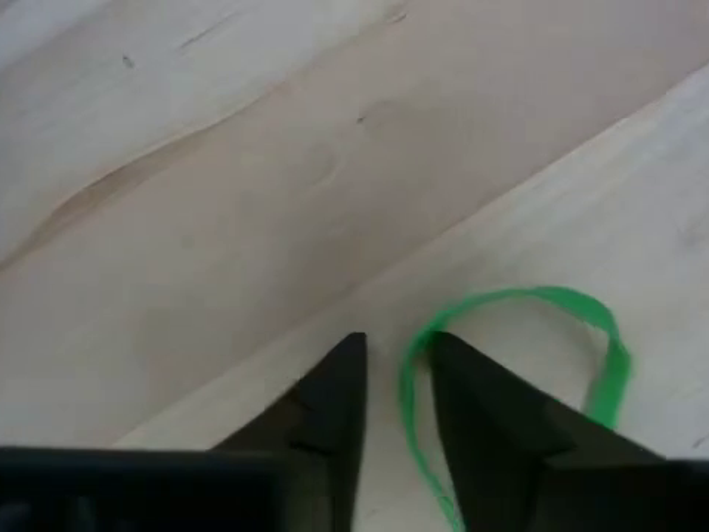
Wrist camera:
[request] Camera-to-pixel (393, 436) range? Use cm. Tell me briefly.
[reply] 10.6 cm, roughly.
[request] Would you say pixel (492, 336) lies more than 6 cm from where the camera is? (yes/no)
[reply] Yes
[request] Range to pixel (62, 305)? Use cm. Tell me briefly.
[reply] It's about 10.1 cm away.
[request] the camera and pixel (365, 142) less than 20 cm apart? (yes/no)
[reply] Yes
[request] distance from camera to pixel (120, 55)? Use cm. Tell me briefly.
[reply] The depth is 9.9 cm.
[request] What depth would a depth sensor at the camera report for pixel (42, 284)? Use cm. Tell me briefly.
[reply] Around 10.0 cm.
[request] So how far is pixel (120, 55) from pixel (393, 436)? Use cm. Tell me briefly.
[reply] roughly 10.1 cm
[request] Depth of pixel (9, 77) from the viewer? Use cm. Tell me briefly.
[reply] About 9.8 cm from the camera.
